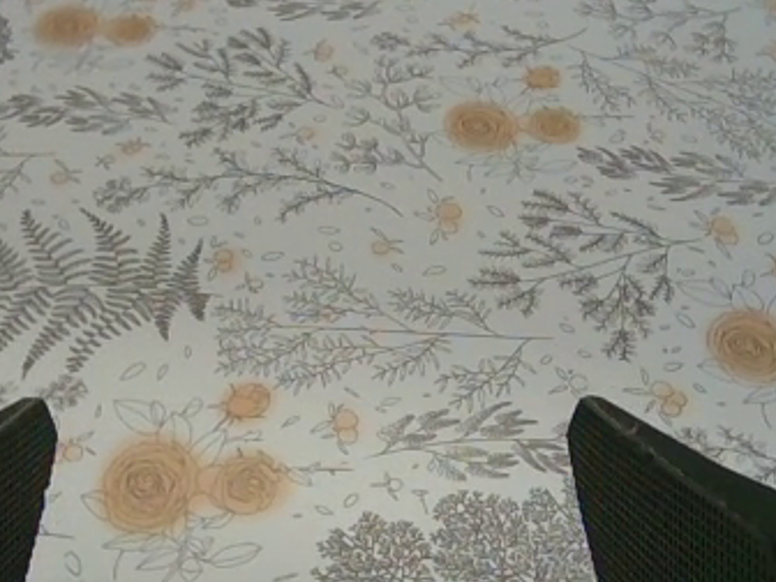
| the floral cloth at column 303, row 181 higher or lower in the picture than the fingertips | higher |
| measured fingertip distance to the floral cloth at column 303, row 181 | 34.2 cm |
